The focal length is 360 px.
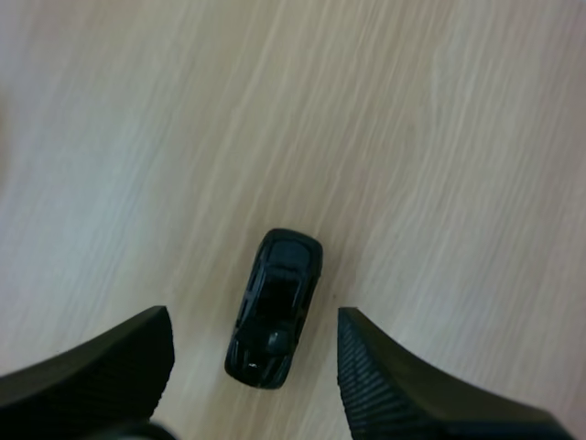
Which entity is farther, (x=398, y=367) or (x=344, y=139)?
(x=344, y=139)

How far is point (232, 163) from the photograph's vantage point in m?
0.166

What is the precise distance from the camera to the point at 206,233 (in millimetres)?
165

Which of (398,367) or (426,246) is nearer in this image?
(398,367)

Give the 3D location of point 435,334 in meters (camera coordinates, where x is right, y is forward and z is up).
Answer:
(0.065, 0.164, -0.051)

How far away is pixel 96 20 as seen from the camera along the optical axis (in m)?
0.167

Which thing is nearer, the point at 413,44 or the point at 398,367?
the point at 398,367

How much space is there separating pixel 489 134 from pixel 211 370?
17.1cm

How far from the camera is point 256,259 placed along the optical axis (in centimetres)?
15.1

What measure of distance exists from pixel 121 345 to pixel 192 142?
0.338 feet

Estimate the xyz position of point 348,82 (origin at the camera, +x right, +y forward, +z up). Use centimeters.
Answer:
(2.5, 16.7, 6.6)

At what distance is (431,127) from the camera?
0.546 feet

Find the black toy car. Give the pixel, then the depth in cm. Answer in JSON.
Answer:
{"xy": [276, 307], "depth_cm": 14.5}

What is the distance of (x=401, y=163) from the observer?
16.6 cm

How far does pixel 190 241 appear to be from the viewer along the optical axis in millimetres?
165

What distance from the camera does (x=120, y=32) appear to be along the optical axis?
0.167 metres

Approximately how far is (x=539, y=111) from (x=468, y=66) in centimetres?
4.0

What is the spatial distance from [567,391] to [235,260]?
0.544ft
